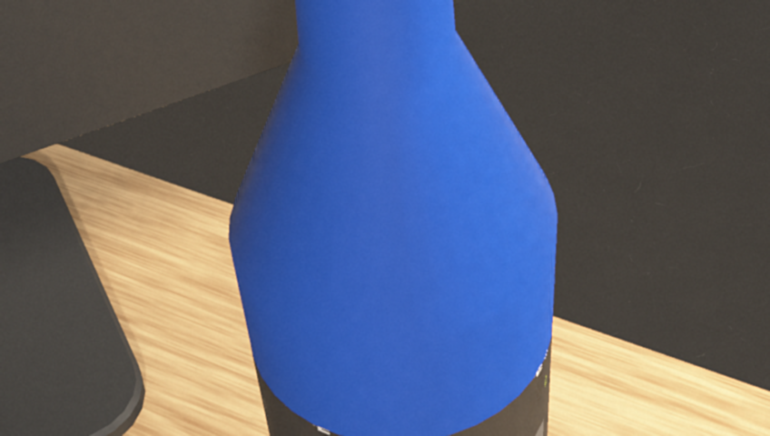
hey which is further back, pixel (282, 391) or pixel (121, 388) Pixel (121, 388)
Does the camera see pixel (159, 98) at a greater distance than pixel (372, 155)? Yes
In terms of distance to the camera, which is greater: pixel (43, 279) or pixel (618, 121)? Pixel (618, 121)
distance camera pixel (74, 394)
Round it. 50 centimeters
